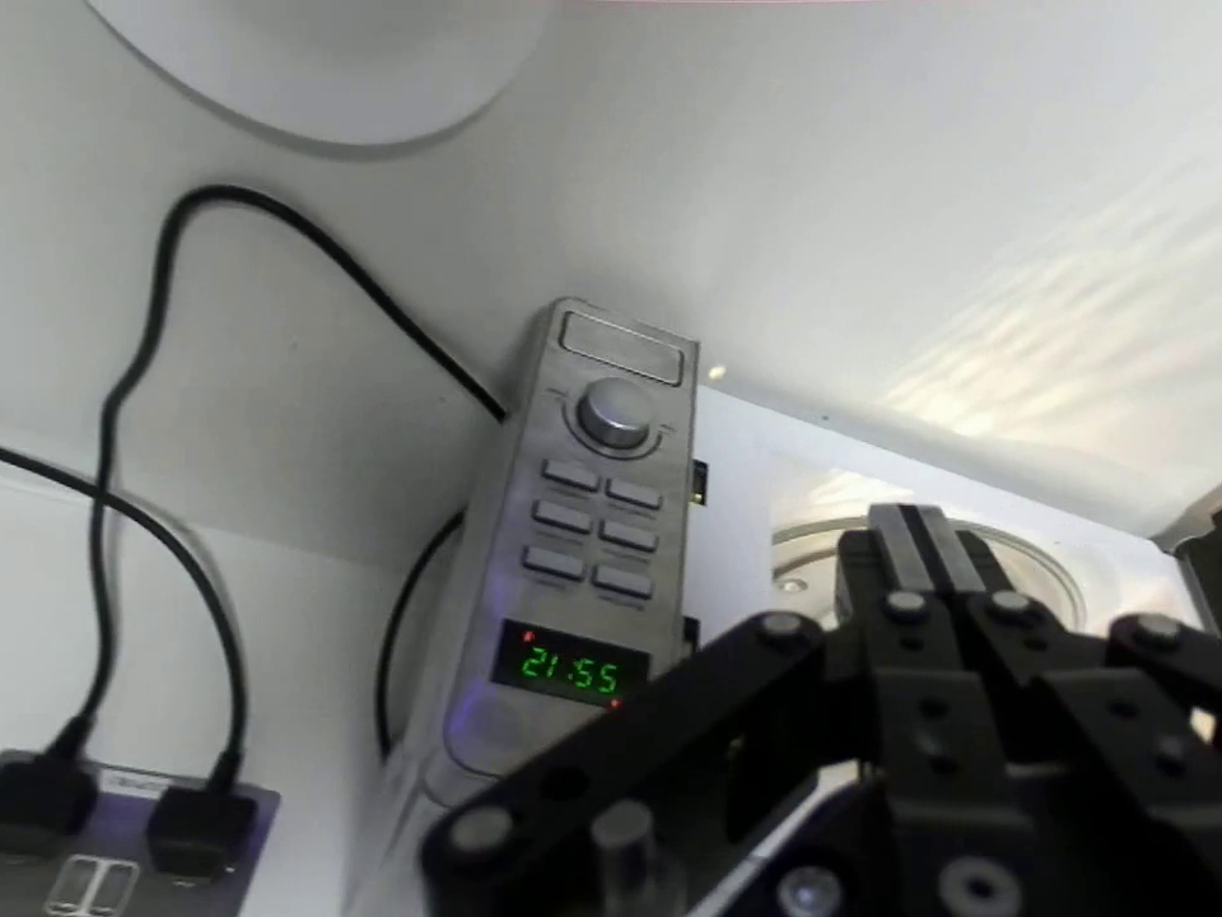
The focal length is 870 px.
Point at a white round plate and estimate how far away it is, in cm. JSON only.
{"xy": [349, 71], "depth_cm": 35.5}
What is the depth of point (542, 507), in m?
0.337
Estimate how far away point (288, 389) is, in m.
0.497
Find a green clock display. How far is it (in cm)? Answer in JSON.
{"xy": [559, 664], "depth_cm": 30.3}
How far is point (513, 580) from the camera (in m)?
0.315
